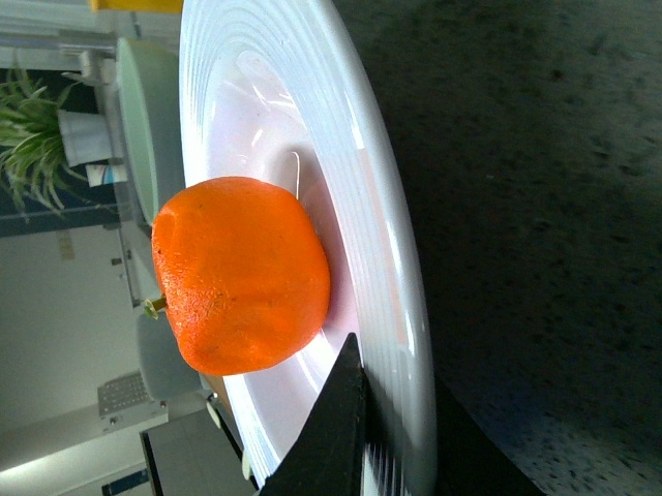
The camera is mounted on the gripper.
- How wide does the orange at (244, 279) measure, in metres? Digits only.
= 0.056
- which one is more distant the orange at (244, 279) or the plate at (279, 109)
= plate
